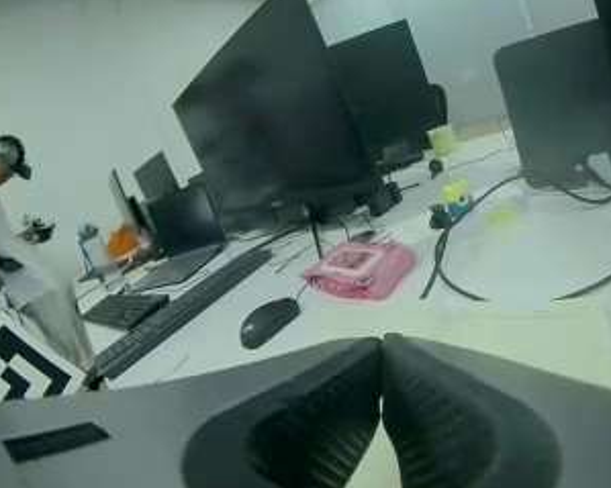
Compute the depth of the spot at pixel x=319, y=143 in camera coordinates. No need to be exact. Use a full sentence. Answer: The camera is separated from the spot at pixel x=319, y=143 by 527 millimetres.
Check: the spot at pixel x=595, y=227 nearer than 200 millimetres to camera? Return a boolean. Answer: false
Estimate the camera's range to the spot at pixel x=327, y=9. No need to be exact. Use a full sentence. Answer: In camera coordinates, the spot at pixel x=327, y=9 has a depth of 2939 millimetres.
Figure out whether the spot at pixel x=182, y=43 or the spot at pixel x=207, y=250 is nearer the camera. Use a full sentence. Answer: Of the spot at pixel x=207, y=250 and the spot at pixel x=182, y=43, the lower depth value goes to the spot at pixel x=207, y=250.
Distance of the spot at pixel x=327, y=9 relative to the spot at pixel x=395, y=280? No need to be exact. Use a full sentence. Answer: Taking depth into account, the spot at pixel x=395, y=280 and the spot at pixel x=327, y=9 are 3717 millimetres apart.
Where along the depth axis is the spot at pixel x=513, y=323, counting from the camera? No need to be exact. Use a full sentence. Answer: The spot at pixel x=513, y=323 sits 250 millimetres from the camera.
